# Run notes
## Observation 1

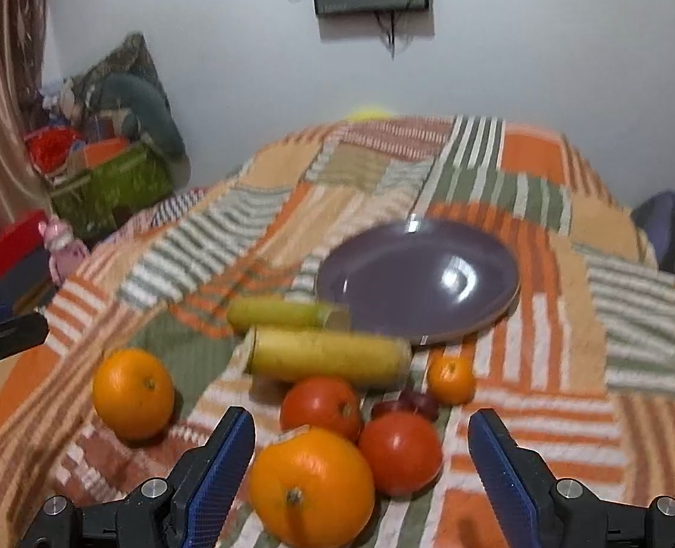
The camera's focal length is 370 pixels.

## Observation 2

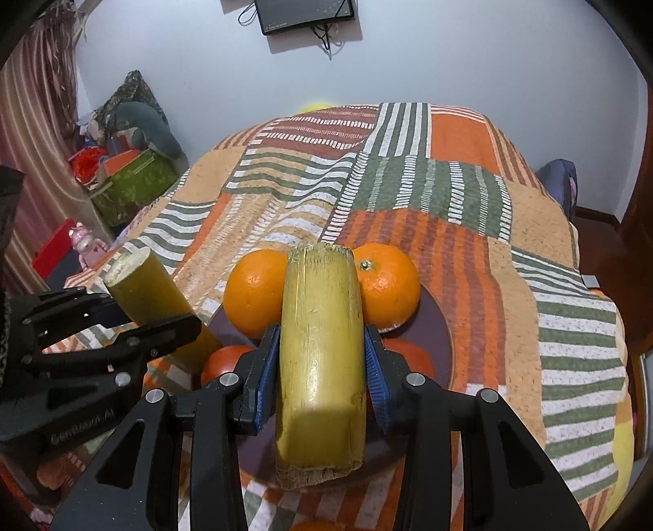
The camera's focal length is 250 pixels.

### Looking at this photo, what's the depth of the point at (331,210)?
About 288 millimetres.

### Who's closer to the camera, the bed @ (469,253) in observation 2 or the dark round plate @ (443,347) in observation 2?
The dark round plate.

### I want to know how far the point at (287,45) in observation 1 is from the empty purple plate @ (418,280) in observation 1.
About 1300 millimetres.

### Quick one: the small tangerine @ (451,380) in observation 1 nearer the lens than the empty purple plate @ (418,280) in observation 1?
Yes.

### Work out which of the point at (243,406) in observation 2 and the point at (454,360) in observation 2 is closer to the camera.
The point at (243,406) in observation 2.

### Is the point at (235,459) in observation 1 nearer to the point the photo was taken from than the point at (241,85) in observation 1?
Yes.

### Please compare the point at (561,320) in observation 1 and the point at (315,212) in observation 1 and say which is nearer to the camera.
The point at (561,320) in observation 1.

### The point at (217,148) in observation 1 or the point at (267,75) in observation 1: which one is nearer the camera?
The point at (267,75) in observation 1.

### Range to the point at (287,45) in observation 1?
About 1239 millimetres.

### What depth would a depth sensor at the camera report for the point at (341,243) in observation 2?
About 258 millimetres.

